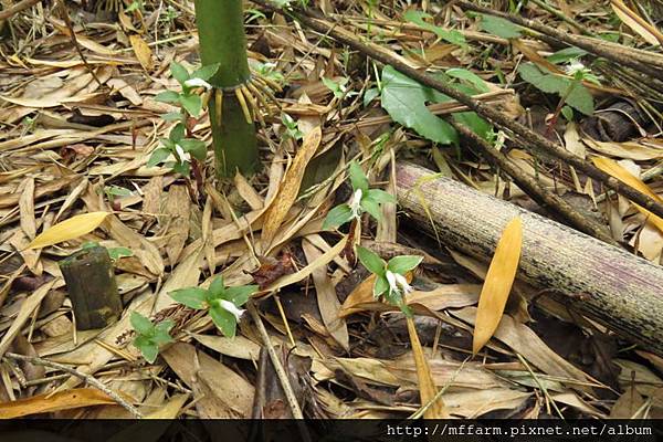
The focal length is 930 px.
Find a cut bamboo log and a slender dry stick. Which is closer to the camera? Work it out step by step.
Cut bamboo log: pixel (92, 287), depth ≈ 101.1 cm
Slender dry stick: pixel (536, 189), depth ≈ 112.5 cm
Comparison: 101.1 < 112.5
Closer to the camera: cut bamboo log
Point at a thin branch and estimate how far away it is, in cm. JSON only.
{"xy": [79, 376], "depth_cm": 95.4}
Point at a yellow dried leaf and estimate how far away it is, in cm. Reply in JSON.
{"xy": [497, 283], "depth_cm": 104.7}
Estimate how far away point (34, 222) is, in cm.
114.7
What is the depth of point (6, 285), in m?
1.062
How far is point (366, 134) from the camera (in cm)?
125.2
